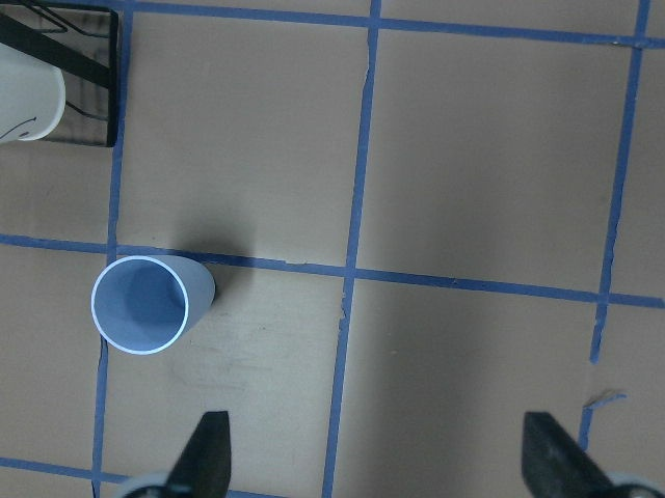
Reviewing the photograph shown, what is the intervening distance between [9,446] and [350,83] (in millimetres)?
513

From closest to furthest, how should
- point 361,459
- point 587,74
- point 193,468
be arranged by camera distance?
point 193,468 → point 587,74 → point 361,459

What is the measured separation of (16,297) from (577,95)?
1.921 feet

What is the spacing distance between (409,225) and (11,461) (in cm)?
48.3

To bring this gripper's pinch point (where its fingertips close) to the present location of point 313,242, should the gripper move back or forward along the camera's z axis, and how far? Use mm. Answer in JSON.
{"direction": "forward", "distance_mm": 308}

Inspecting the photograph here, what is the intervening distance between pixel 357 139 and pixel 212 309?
22.1 cm

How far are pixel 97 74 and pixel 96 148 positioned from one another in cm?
7.4

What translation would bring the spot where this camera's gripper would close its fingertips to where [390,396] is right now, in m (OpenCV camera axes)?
(0.040, 0.088, 0.313)

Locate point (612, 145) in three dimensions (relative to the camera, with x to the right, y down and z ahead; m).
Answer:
(0.256, -0.095, 0.445)

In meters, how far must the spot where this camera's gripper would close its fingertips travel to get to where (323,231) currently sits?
0.32

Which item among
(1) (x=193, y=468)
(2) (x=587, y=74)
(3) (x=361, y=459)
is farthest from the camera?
(3) (x=361, y=459)

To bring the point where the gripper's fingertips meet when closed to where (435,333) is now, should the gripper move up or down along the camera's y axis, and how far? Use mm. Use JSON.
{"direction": "down", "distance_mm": 25}

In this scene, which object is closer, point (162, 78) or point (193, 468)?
point (193, 468)

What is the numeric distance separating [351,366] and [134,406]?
0.23 meters

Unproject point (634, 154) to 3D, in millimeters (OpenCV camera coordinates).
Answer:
(275, -87, 444)

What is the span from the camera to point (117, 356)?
489 mm

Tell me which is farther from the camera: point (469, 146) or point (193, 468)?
point (469, 146)

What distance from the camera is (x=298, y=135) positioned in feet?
1.52

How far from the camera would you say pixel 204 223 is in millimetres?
474

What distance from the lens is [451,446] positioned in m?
0.47

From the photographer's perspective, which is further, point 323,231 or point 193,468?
point 323,231

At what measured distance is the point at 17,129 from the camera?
365 mm

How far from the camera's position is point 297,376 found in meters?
0.48

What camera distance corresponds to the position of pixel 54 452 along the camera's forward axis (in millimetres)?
499

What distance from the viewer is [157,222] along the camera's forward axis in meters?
0.48

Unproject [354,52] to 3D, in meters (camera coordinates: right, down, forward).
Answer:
(0.017, -0.185, 0.454)

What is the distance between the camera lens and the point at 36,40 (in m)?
0.35
